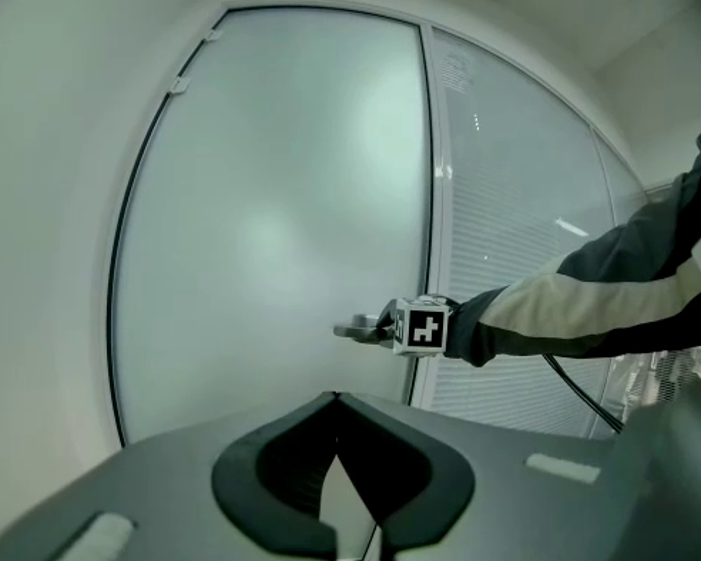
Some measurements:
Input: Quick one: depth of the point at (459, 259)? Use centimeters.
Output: It's 54.4cm away.
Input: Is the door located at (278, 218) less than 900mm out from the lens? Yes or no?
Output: yes
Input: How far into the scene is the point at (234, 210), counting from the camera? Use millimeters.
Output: It's about 480mm away.
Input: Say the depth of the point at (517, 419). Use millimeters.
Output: The camera is 572mm from the point at (517, 419).
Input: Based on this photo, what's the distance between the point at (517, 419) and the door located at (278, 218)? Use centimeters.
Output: ~100.2cm
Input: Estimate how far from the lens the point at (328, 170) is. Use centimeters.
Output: Its depth is about 52.4cm.
